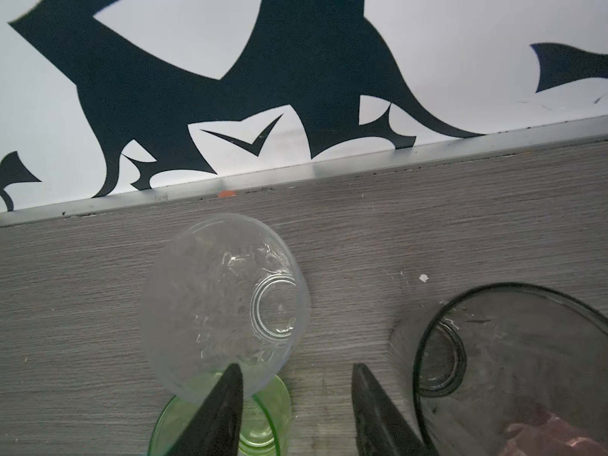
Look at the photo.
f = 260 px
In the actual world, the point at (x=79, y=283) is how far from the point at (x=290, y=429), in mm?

289mm

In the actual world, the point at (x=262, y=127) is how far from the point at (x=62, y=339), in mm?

315mm

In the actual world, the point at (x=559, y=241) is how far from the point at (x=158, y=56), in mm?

371mm

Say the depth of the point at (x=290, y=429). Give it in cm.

22.4cm

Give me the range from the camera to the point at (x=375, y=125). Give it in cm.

25.9cm

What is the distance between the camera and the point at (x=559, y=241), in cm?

23.7cm

